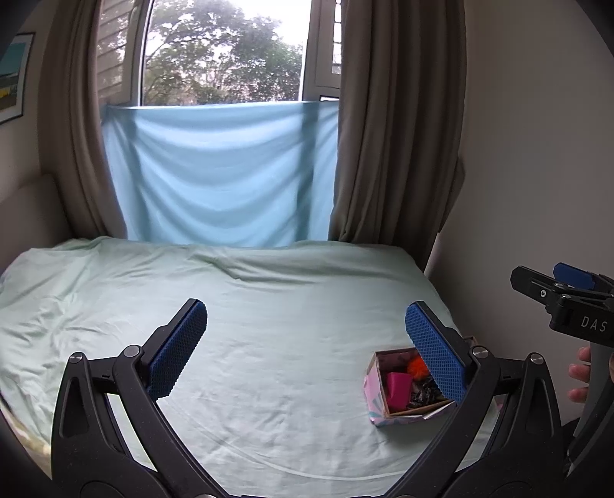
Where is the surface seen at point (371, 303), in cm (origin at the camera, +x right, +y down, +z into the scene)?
(21.3, 21.6, 73.7)

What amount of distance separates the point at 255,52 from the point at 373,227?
0.998 metres

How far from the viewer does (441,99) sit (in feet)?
2.388

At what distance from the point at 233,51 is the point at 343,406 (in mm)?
1390

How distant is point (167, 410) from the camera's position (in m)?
0.366

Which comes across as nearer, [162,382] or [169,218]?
[162,382]

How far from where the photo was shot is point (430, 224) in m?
0.987

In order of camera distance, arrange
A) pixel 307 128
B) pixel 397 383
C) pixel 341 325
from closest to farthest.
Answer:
pixel 397 383
pixel 341 325
pixel 307 128

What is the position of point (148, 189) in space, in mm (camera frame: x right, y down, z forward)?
(-821, -254, 1004)

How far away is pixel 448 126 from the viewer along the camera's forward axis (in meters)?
0.787

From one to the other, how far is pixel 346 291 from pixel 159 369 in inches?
29.80

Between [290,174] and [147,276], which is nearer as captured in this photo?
[147,276]

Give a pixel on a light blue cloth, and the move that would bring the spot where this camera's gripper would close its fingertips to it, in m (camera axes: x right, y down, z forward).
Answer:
(219, 172), offset (-0.410, -0.342, 0.891)

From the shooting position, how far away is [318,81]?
2.930ft

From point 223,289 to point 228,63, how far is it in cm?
100.2

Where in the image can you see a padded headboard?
(31, 215)

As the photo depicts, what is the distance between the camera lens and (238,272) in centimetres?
81.3

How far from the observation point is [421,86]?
0.734 metres

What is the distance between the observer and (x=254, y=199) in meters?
1.106
